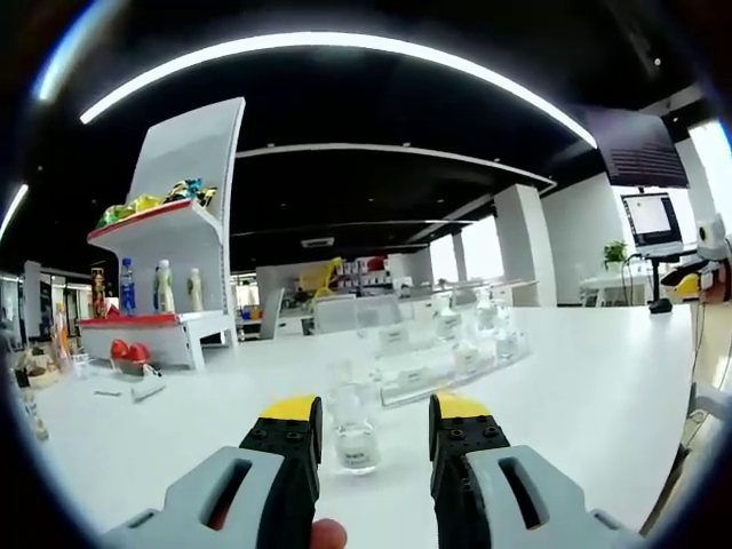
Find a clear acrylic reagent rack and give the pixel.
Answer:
(452, 355)

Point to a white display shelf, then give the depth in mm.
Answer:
(172,252), 773 mm

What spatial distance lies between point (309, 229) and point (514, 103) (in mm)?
4585

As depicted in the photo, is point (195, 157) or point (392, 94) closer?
point (195, 157)

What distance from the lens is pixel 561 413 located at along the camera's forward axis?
7.60 inches

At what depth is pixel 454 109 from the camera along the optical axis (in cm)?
223.1

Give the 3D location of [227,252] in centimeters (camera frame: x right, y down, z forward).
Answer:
(-63.8, -11.3, 91.2)

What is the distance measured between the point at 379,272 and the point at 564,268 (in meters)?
4.459

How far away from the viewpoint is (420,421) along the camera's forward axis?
275mm

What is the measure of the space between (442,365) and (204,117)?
1.581m

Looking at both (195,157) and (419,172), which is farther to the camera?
(419,172)

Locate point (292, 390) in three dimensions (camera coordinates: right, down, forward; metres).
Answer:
(-0.161, 0.222, 0.423)

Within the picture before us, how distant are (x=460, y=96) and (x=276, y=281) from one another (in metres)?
5.290

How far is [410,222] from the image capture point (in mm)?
5395

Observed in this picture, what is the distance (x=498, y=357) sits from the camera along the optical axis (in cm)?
40.6

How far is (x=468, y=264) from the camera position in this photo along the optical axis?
5.696 meters

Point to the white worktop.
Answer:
(595,389)

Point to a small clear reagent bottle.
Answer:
(353, 432)

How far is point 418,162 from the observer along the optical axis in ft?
10.968

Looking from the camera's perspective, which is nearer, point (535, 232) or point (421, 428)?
point (421, 428)

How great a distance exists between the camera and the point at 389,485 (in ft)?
0.525
